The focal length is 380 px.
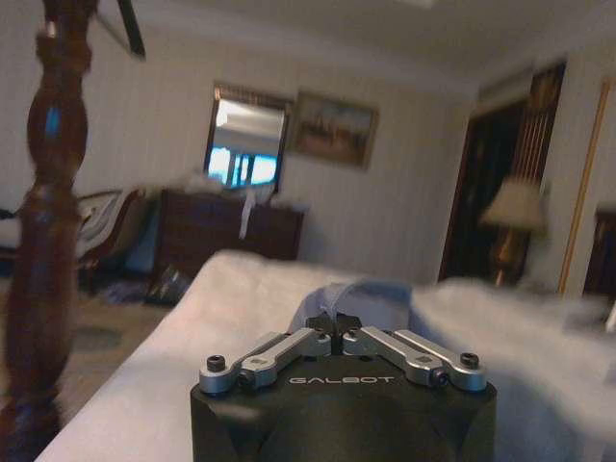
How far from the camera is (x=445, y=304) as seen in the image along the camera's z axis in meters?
1.583

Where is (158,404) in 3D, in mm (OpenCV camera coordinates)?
(-185, 207, 462)

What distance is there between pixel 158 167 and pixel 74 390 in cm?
231.0

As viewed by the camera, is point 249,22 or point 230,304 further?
point 249,22

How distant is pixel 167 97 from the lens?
3.421 m

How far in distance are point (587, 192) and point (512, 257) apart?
1.934 feet

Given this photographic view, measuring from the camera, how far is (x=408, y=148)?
381.1 cm

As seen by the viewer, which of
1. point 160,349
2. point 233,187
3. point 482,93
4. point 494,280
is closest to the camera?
point 160,349

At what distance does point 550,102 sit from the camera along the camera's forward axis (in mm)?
2743

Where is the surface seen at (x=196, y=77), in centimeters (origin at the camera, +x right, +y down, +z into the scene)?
(-103.0, -144.5, 344.4)

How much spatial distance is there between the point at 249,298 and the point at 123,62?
10.549 feet

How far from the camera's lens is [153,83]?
3.392m

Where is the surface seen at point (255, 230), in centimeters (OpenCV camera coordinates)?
(-45.0, -4.5, 315.6)

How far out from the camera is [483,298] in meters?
1.564

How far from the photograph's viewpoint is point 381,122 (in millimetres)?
3745

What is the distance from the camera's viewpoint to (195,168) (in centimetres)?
316.7

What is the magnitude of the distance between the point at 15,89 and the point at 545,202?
4.350 meters

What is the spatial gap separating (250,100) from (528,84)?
2359 millimetres

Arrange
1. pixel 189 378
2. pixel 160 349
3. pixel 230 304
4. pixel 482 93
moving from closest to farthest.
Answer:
pixel 189 378 → pixel 160 349 → pixel 230 304 → pixel 482 93

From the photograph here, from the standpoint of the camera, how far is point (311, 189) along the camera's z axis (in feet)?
12.097

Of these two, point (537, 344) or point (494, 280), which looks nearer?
point (537, 344)

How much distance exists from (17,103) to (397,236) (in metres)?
3.645
